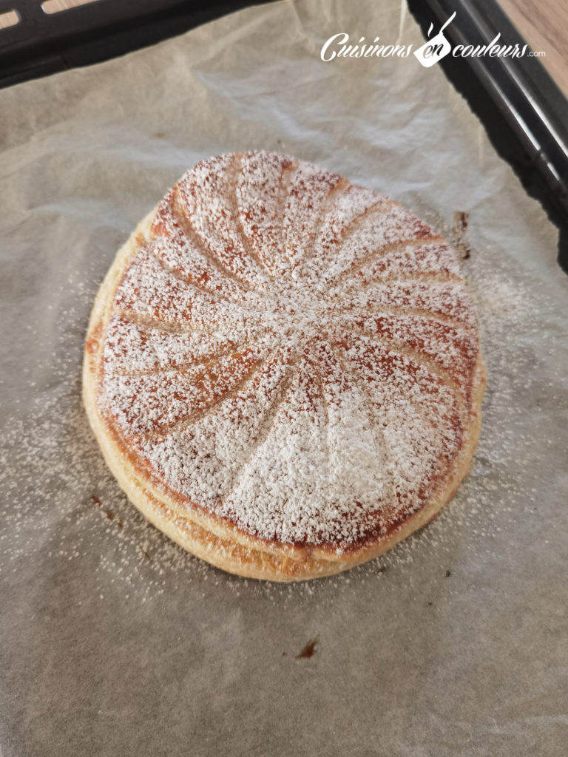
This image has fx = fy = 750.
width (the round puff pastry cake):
23.0 centimeters
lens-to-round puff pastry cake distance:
39.8 centimeters
